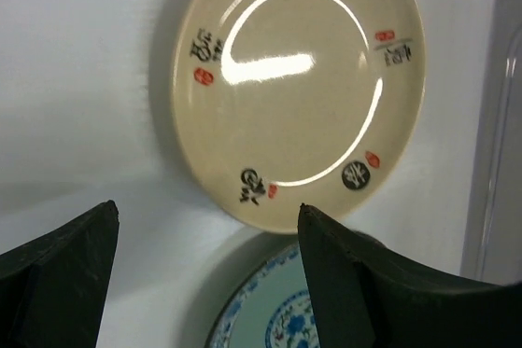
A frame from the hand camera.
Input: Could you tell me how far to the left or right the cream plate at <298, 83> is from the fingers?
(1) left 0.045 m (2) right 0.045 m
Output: (2)
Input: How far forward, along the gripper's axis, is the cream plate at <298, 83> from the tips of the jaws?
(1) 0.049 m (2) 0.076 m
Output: (2)
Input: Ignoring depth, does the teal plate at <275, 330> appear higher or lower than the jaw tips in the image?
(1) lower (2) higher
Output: (1)
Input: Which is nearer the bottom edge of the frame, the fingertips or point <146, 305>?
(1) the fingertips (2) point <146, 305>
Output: (2)
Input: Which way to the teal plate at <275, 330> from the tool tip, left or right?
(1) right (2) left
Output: (1)
